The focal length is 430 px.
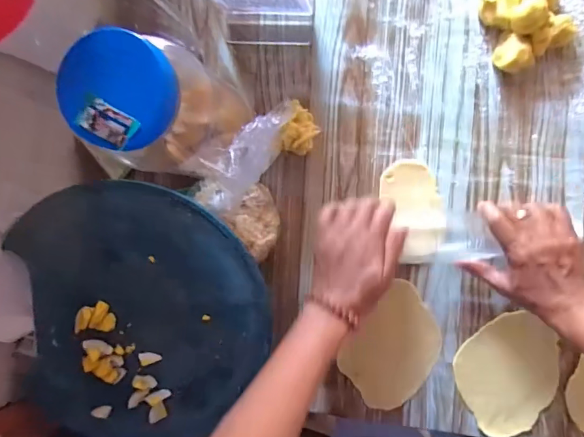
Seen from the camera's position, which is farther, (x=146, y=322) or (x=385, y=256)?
(x=146, y=322)

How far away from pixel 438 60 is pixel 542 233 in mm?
232

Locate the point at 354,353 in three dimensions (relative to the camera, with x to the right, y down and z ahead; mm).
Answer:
(77, 164, 514)

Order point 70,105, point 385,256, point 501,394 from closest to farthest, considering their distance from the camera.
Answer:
1. point 70,105
2. point 385,256
3. point 501,394

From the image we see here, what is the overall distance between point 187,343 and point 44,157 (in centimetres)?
27.3

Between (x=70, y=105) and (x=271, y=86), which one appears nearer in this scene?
(x=70, y=105)

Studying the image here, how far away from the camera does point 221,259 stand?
475 mm

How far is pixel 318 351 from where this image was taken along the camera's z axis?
0.397 metres

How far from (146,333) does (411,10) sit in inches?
18.82

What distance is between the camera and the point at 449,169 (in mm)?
493

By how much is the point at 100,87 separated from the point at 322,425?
756 millimetres

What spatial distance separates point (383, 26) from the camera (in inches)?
19.90

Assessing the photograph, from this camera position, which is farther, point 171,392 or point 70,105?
point 171,392

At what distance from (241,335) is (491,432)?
31.7 cm

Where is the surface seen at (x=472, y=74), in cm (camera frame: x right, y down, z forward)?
(21.0, -16.7, 48.4)

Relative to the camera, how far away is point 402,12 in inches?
19.67

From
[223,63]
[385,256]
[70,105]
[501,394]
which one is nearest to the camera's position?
[70,105]

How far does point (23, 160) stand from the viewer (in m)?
0.519

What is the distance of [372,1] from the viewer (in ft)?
1.662

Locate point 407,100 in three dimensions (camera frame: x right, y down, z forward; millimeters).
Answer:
(138, -139, 501)

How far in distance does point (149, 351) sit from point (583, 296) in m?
0.458

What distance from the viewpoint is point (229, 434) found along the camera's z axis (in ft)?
1.133

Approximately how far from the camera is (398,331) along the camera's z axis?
1.672ft
